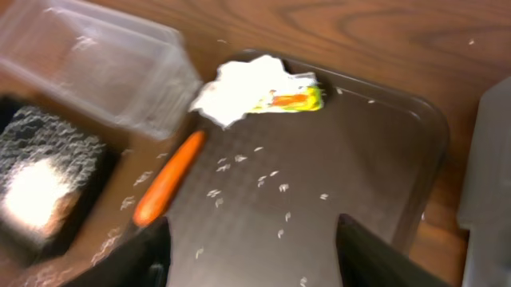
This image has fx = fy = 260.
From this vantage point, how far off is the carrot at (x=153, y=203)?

The depth is 317 millimeters.

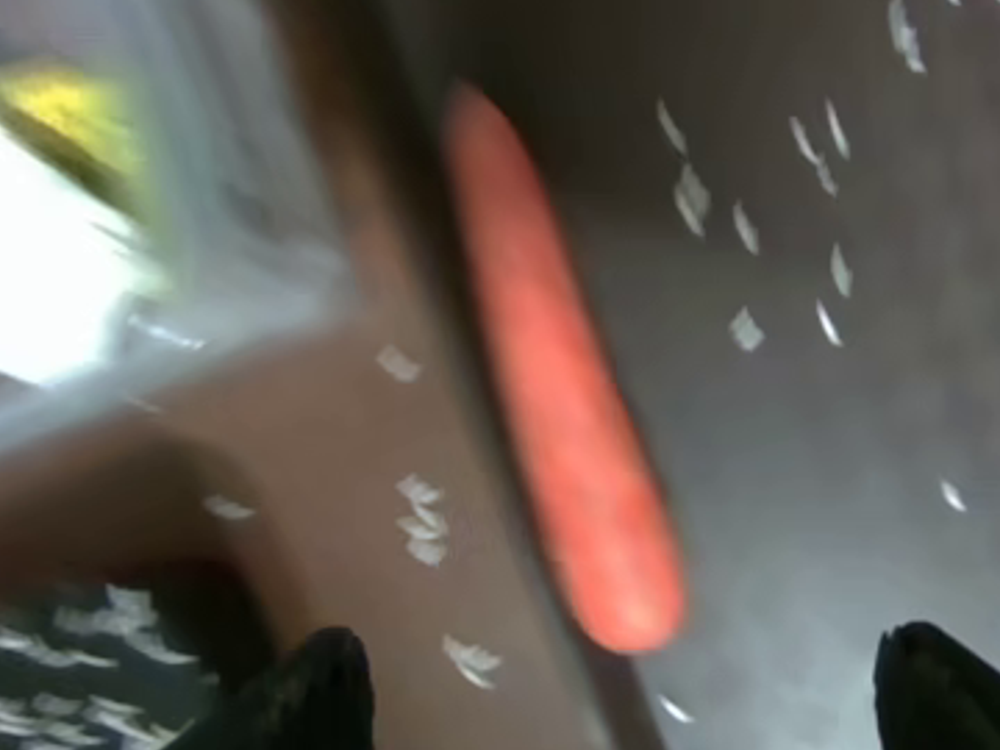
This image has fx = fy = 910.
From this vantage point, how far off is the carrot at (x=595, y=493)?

The depth is 206 millimeters.

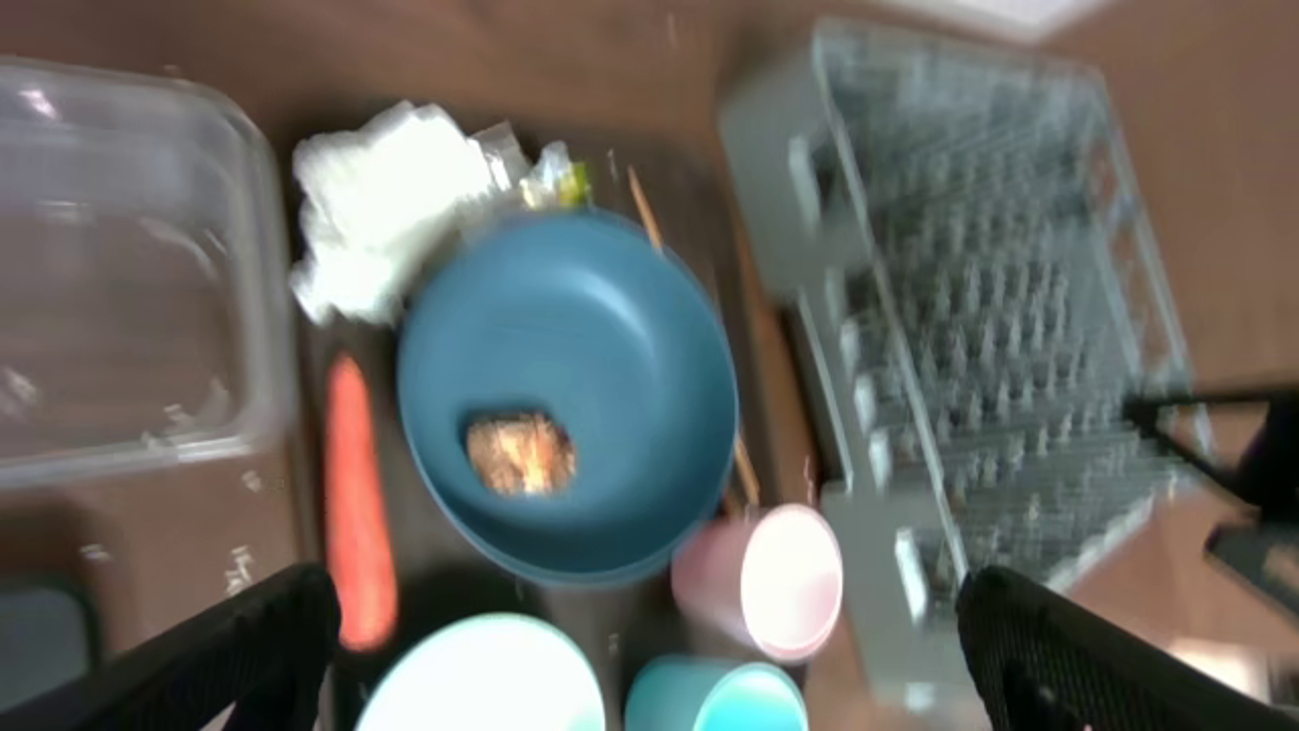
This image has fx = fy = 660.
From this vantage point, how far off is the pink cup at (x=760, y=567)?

The depth is 357 millimeters.

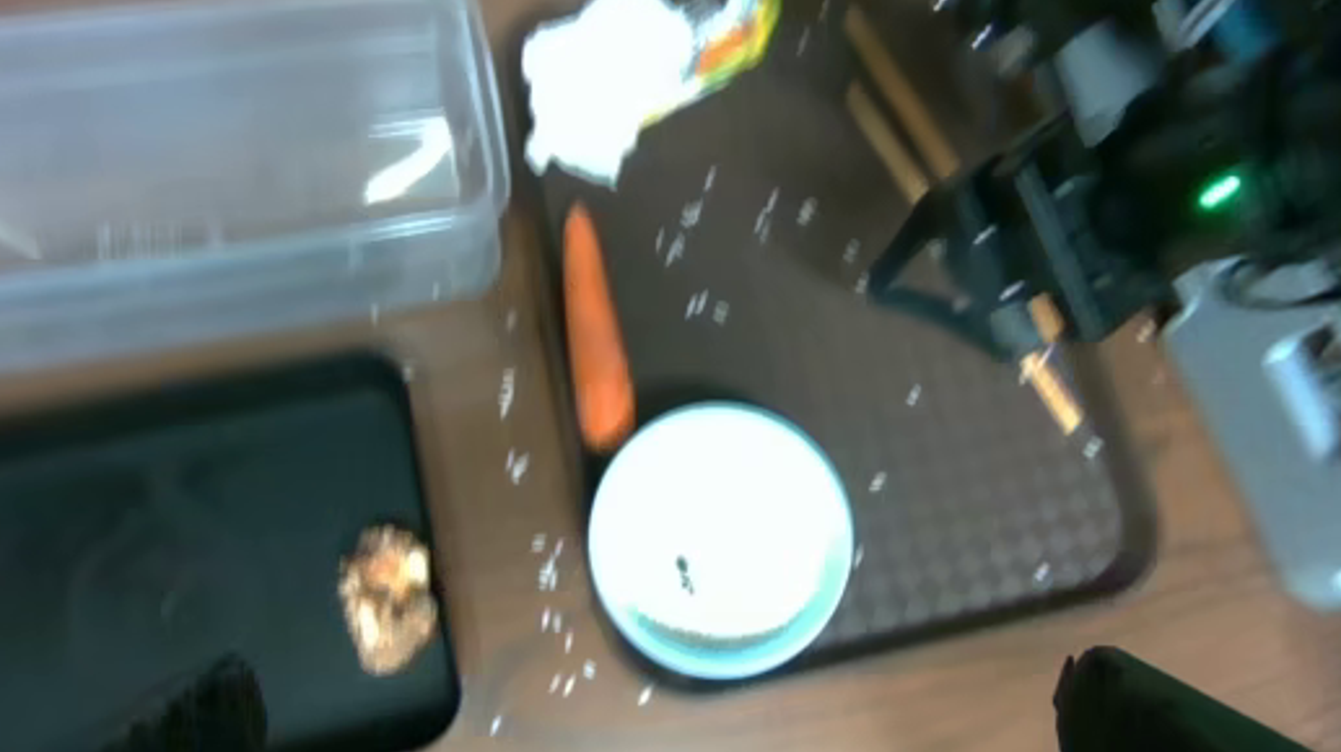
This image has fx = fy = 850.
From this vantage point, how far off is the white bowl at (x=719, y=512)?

The depth is 418 millimeters.

